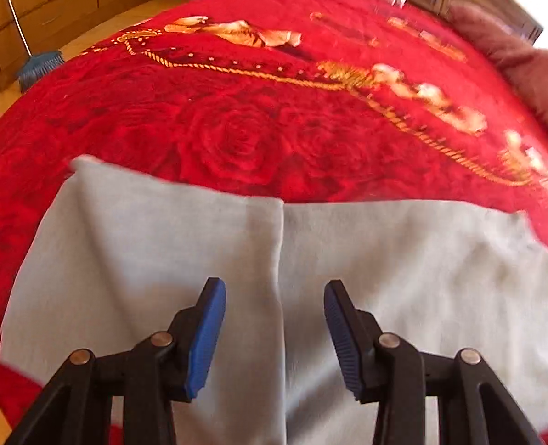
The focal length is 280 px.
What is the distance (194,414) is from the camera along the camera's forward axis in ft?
0.346

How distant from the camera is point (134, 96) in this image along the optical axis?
0.205 m

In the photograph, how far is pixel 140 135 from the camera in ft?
0.585

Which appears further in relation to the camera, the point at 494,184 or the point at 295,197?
the point at 494,184

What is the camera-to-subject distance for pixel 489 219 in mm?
180

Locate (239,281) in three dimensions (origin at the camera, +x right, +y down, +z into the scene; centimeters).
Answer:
(-1.7, 2.9, 13.3)

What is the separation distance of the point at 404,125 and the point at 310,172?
0.146 m

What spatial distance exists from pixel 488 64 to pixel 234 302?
1.341 m

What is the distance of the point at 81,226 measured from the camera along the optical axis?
0.438 feet

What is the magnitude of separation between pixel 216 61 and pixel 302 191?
182 mm

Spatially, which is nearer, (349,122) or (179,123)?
(179,123)

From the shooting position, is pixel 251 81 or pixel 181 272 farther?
pixel 251 81

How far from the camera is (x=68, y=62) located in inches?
9.48

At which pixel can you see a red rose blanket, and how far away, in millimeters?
(239,121), 204 millimeters

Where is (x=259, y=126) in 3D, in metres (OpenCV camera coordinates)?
(-0.011, -0.074, 0.206)

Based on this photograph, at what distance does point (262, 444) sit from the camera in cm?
9.8

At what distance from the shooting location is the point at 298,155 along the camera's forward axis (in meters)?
0.196

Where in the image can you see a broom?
[39,65]

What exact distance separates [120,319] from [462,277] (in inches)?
8.17
